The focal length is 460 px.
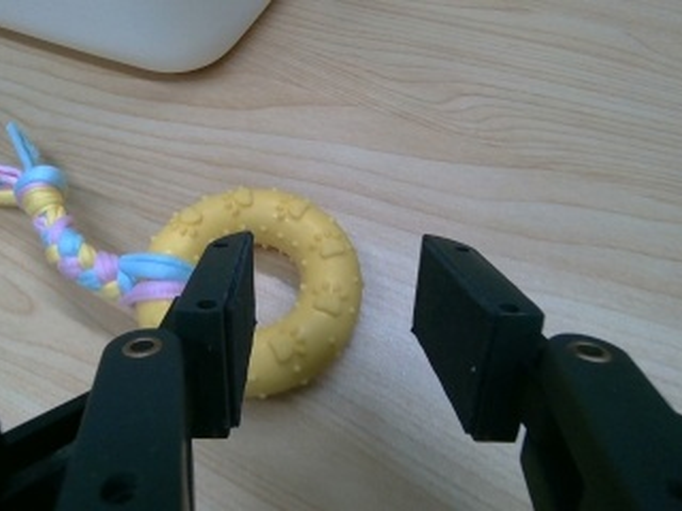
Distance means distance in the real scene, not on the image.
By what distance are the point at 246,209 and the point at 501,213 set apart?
0.304 feet

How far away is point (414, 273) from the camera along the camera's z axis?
0.527ft

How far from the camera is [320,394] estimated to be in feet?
0.456

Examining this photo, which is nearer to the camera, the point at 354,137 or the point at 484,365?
the point at 484,365

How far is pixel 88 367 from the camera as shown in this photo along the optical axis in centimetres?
13.9

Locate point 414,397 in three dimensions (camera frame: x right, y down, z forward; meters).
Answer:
(0.022, 0.042, 0.140)

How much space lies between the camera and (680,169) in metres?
0.188

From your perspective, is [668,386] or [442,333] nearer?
[442,333]

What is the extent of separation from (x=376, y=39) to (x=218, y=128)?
0.291ft

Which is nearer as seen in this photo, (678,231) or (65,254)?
(65,254)

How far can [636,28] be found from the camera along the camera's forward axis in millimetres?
229

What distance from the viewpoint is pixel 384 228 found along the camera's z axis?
0.169 m

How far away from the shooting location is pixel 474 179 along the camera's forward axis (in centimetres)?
18.1

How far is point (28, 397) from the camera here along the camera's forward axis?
13.3 centimetres

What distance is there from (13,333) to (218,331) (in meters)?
0.114

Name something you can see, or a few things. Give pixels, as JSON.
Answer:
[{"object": "yellow rubber ring toy", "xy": [299, 288]}]

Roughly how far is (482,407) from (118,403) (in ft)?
0.189

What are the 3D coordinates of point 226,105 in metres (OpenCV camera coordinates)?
(-0.049, -0.065, 0.196)
